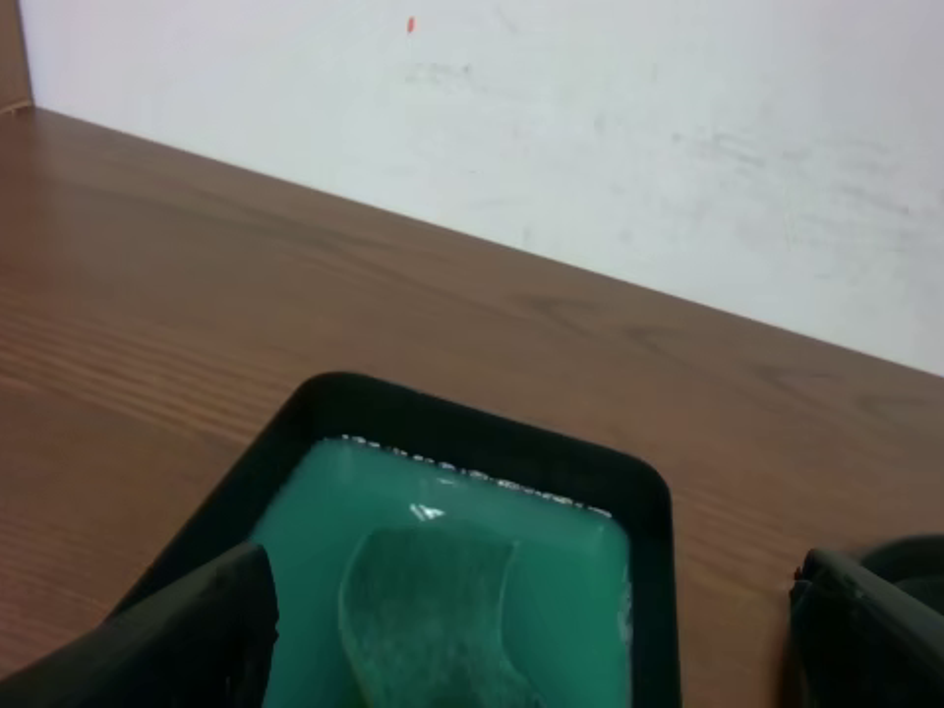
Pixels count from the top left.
the green sponge near [423, 581] left-right relation to gripper	left
the green sponge near [423, 581] depth from viewpoint	25.9 centimetres
the green sponge near [423, 581] vertical offset from gripper line, end-effector frame	down: 12.5 centimetres
